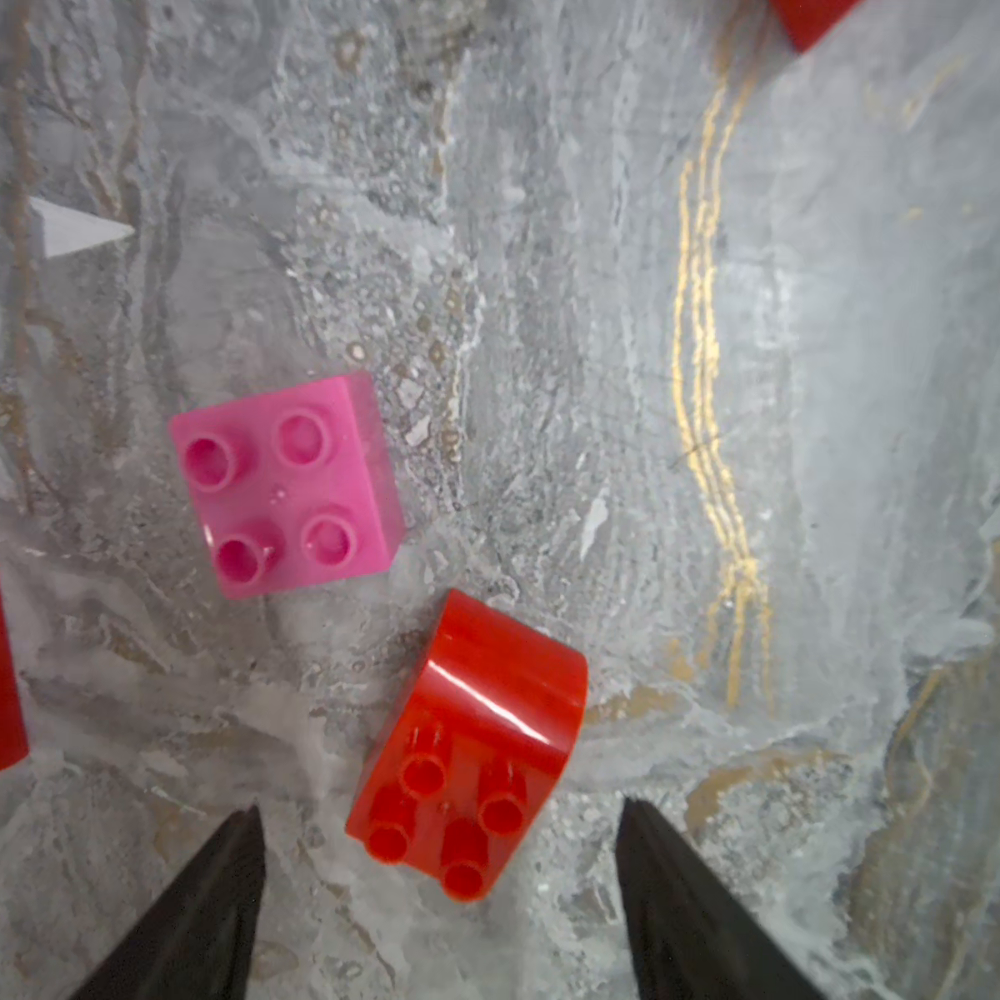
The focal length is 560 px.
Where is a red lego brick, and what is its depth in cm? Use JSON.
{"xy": [475, 747], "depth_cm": 9.9}
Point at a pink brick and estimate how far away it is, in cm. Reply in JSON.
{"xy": [286, 470], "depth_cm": 9.2}
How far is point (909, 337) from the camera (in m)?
0.10
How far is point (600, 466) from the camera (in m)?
0.10
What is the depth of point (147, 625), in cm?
12.4
